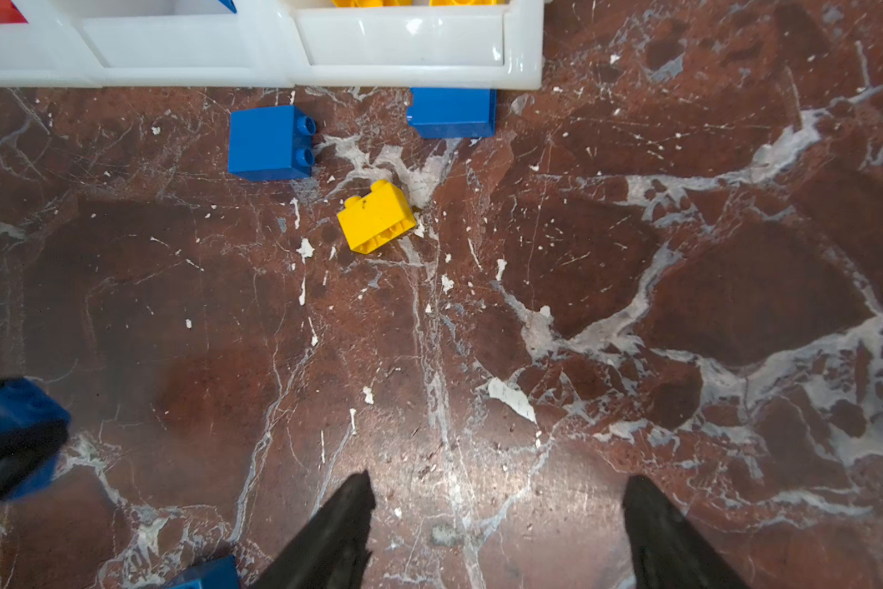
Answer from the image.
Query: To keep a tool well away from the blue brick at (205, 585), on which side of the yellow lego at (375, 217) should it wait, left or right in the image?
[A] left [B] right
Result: B
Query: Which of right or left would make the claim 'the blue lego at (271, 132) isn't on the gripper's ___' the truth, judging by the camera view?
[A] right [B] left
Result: A
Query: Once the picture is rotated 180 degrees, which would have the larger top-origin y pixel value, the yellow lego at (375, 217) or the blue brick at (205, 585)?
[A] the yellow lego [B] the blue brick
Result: A
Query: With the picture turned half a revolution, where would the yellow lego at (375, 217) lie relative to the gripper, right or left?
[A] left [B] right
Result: B
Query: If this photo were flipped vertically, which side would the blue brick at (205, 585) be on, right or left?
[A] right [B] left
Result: B
